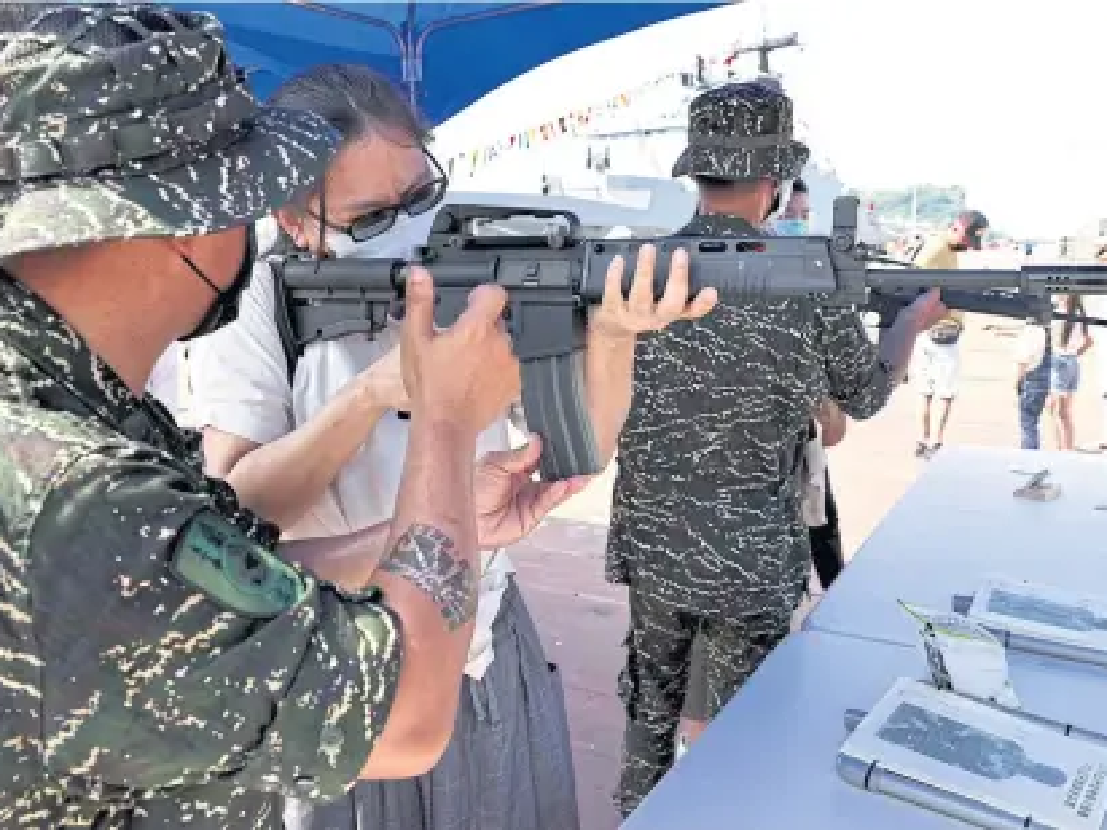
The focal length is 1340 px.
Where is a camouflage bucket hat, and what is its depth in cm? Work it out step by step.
Position in the image: (742, 135)
Edge pixels: (689, 135), (807, 149)
Size in the image = sqrt((807 - 689)^2 + (149 - 135)^2) = 119 px
True size: about 22.6 cm
Distance from the camera = focal length * true size / size in the image = 1340 * 22.6 / 119 = 254.5 cm
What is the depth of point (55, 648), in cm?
120.4
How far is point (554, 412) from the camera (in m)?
1.899
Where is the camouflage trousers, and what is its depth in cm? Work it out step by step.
Position in the image: (673, 680)
Edge pixels: (613, 801), (721, 619)
Size in the image = sqrt((721 - 613)^2 + (801 - 619)^2) = 212 px
True size: about 43.4 cm
Distance from the camera = focal length * true size / size in the image = 1340 * 43.4 / 212 = 274.3 cm
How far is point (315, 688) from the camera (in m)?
1.246
